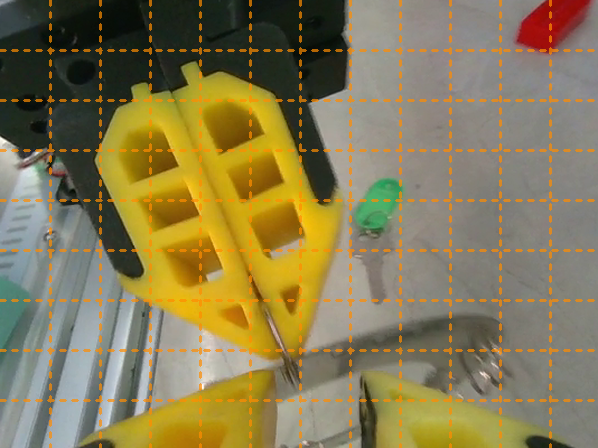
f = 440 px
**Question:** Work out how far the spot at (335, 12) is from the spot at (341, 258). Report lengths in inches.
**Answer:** 7.2 in

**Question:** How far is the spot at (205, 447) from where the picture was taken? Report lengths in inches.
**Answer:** 2.8 in

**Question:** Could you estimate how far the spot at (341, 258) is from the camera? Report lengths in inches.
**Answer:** 11.2 in

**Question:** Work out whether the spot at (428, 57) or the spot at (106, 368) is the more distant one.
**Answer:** the spot at (428, 57)

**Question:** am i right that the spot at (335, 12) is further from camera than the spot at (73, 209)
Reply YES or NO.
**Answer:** NO

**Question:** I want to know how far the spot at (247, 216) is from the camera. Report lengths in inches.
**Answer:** 3.6 in

